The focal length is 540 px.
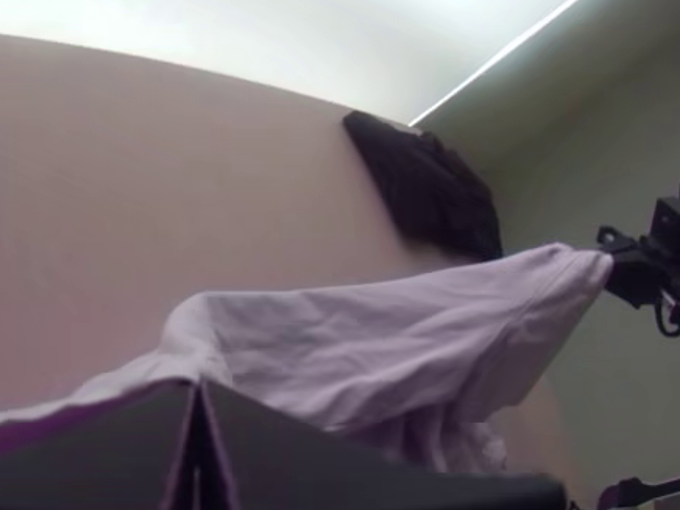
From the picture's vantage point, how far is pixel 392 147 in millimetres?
668

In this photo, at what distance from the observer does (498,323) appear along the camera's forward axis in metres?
0.378

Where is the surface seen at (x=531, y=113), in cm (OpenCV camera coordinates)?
(63.2, -43.9, 161.5)

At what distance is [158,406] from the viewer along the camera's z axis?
7.6 centimetres

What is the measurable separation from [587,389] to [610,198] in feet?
2.196

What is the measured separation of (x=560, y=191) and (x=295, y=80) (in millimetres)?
1414

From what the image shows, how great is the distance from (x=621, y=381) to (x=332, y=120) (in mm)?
1553

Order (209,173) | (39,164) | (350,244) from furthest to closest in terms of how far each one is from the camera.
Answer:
1. (350,244)
2. (209,173)
3. (39,164)

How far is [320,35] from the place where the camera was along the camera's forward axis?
0.753 m

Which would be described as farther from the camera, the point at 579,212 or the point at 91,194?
the point at 579,212

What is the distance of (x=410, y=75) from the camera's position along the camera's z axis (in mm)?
1037

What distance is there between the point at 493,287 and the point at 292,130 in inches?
11.20

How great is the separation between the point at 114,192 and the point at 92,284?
0.074 meters

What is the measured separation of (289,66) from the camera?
782mm

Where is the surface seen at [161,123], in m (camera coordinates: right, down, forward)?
(-0.139, -0.105, 0.402)

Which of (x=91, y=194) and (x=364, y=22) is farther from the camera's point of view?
(x=364, y=22)

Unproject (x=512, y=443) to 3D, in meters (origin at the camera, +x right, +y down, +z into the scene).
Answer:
(0.234, 0.236, 0.644)

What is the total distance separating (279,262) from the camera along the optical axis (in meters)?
0.432

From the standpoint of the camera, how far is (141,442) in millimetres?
59

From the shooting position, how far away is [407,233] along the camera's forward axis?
2.164 feet

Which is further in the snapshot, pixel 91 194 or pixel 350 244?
pixel 350 244

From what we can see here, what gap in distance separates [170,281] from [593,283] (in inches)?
13.50

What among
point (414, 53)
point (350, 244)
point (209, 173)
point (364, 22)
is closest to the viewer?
point (209, 173)
